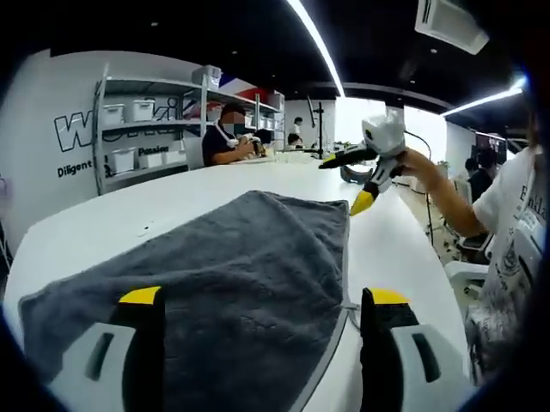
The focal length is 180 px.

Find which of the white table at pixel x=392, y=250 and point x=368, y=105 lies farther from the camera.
point x=368, y=105

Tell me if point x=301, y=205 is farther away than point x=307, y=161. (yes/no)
no

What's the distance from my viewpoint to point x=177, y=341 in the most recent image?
11.5 centimeters

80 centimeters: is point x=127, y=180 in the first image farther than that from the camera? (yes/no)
yes

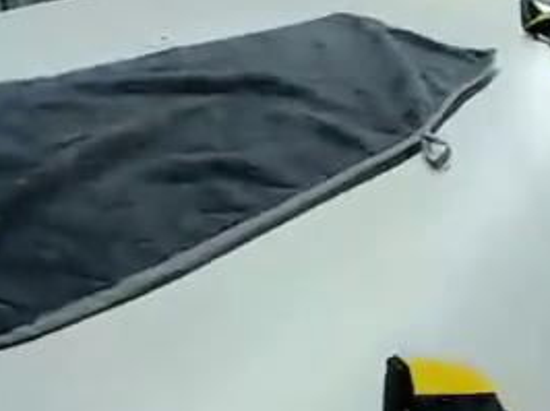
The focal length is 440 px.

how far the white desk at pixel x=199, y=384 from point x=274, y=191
13.9 centimeters

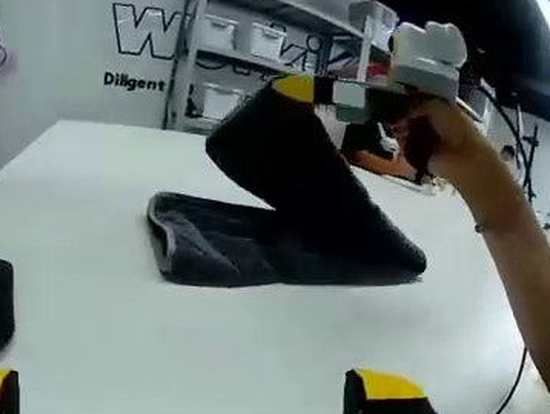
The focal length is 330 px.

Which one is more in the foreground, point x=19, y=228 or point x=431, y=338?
point x=19, y=228

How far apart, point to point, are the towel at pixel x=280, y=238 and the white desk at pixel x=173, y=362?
23.2 centimeters

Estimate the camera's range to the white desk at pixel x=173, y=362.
18.4 centimeters

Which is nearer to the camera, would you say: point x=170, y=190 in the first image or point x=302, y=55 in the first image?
point x=170, y=190 in the first image

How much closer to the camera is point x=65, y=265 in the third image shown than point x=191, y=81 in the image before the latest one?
16.3 centimeters

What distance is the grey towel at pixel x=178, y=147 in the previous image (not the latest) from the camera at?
30.6 centimeters

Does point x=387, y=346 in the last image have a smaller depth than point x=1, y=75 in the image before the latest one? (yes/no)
yes

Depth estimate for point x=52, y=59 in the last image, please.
194.6 centimeters

